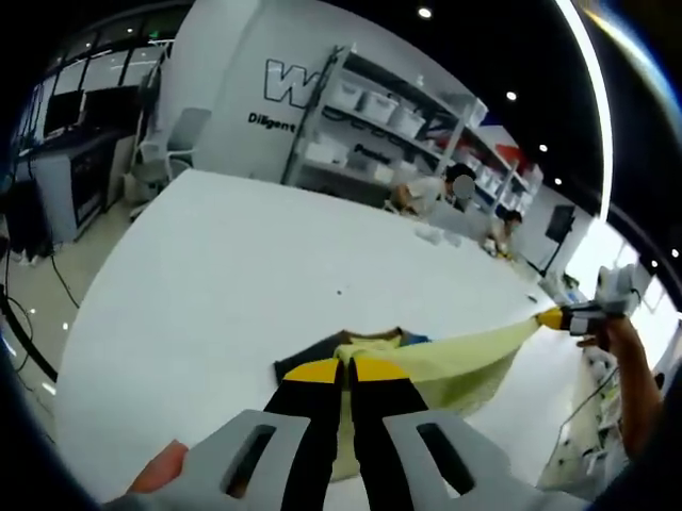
Let me know the depth of the white table at pixel x=213, y=277. (Unit: meters) Number only.
Answer:
0.35
Could you check if pixel x=194, y=103 is closer to the camera than 0.7 metres?
Answer:
no
Now find how far the white table at pixel x=213, y=277 is from pixel x=211, y=103. (Unit: meters) Number only.
Answer:
2.04
How far back from the lens is pixel x=358, y=176 (meters)? Number only.
Answer:
2.09
